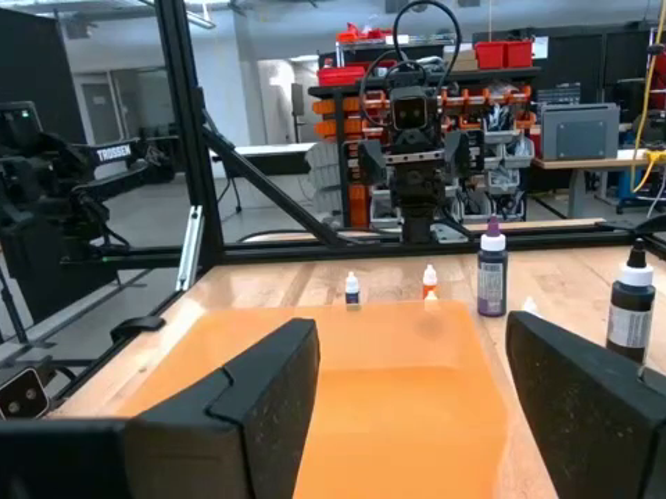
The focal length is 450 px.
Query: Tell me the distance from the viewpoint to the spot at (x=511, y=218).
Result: Estimated at 2157 mm.
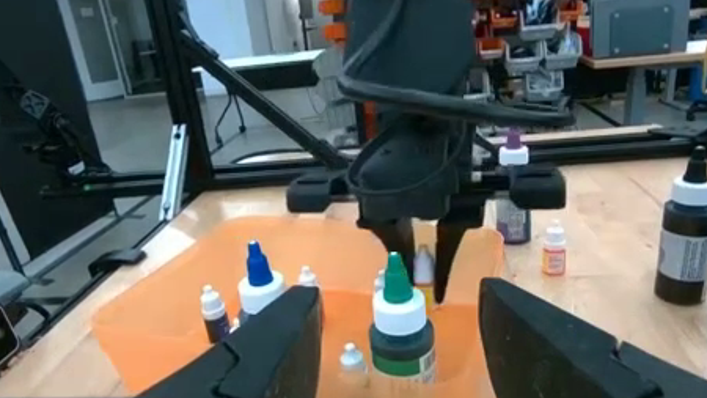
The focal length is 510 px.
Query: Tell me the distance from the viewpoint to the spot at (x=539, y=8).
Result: Estimated at 1898 mm.
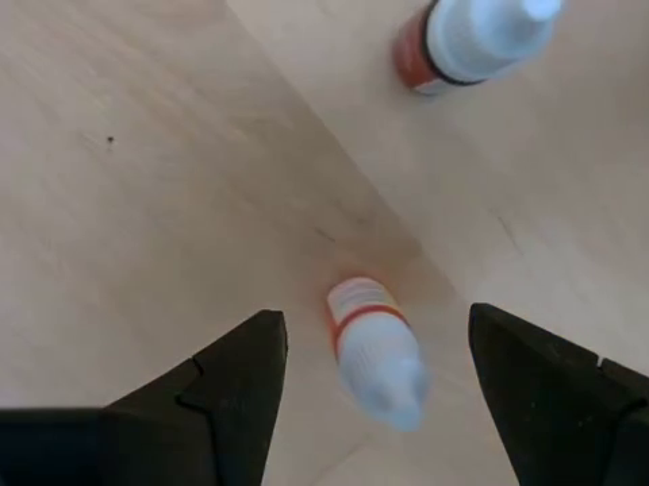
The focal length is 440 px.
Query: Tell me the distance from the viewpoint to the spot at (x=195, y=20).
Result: Estimated at 102 mm.
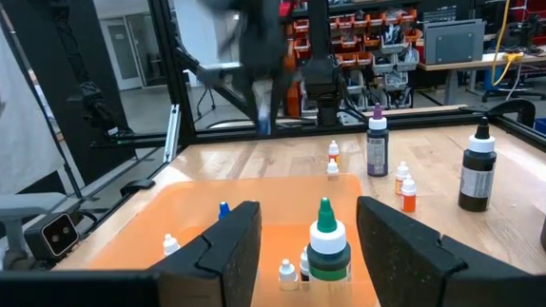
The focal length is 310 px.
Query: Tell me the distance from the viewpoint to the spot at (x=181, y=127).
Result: Estimated at 777 mm.
